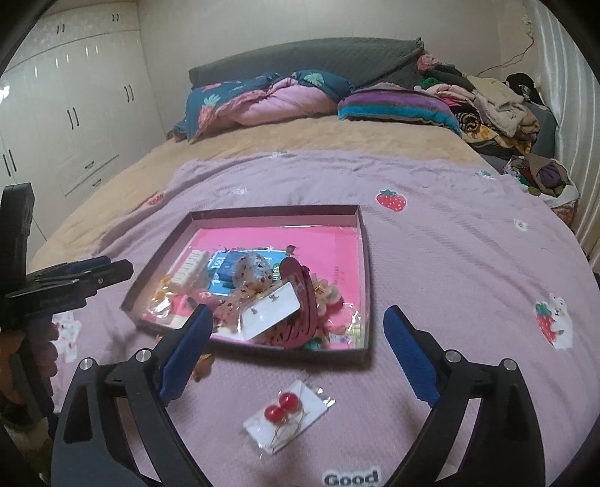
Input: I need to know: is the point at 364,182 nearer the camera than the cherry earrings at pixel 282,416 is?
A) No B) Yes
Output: A) No
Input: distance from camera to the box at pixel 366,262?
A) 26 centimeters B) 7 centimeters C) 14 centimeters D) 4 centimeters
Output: A) 26 centimeters
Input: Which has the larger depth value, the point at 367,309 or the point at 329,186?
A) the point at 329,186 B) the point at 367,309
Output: A) the point at 329,186
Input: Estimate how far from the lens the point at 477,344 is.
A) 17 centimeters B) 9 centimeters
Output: A) 17 centimeters
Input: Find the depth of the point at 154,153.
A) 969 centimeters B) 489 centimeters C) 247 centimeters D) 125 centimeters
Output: D) 125 centimeters
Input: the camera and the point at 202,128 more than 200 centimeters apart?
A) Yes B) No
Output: B) No
